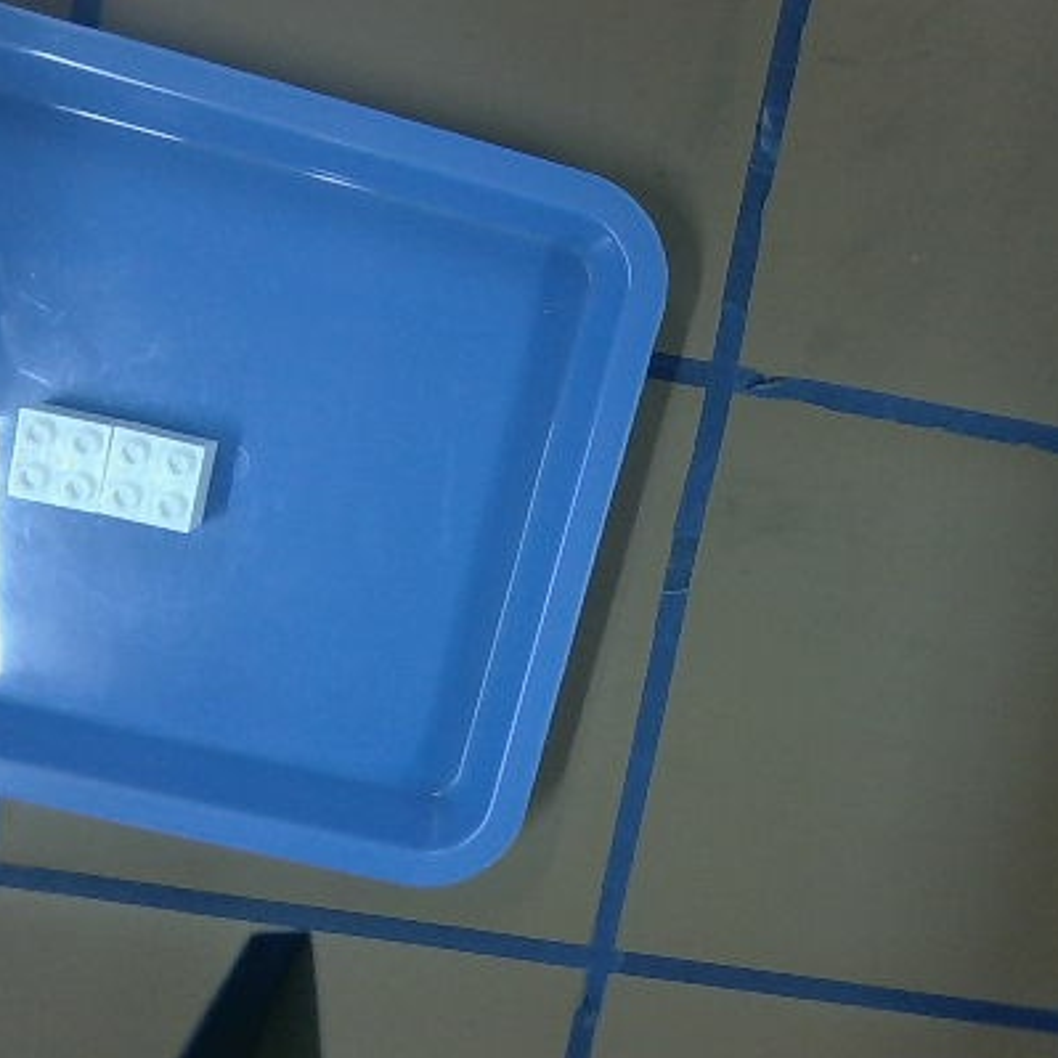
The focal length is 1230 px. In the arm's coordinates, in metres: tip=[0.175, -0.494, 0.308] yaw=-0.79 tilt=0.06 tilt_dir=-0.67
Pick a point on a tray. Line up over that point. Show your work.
Tray: at (6, 208)
Spot straight below the gripper: (577, 587)
Offset right in the image ~ -0.199 m
Offset up in the image ~ 0.139 m
Image right, in the arm's axes = (cos(yaw), sin(yaw)) = (cos(-0.79), sin(-0.79)) = (0.704, -0.710)
Image up, in the arm's axes = (-sin(yaw), cos(yaw)) = (0.710, 0.704)
Move = offset right * image right + offset up * image up = -0.199 * (0.704, -0.710) + 0.139 * (0.710, 0.704) = (-0.041, 0.239) m
Goal = tip + move = (0.175, -0.494) + (-0.041, 0.239) = (0.134, -0.255) m
Length of the move = sqrt((-0.041)**2 + 0.239**2) = 0.242 m
Lined up before moving (within 0.02 m)? 0.242 >= 0.02, so no
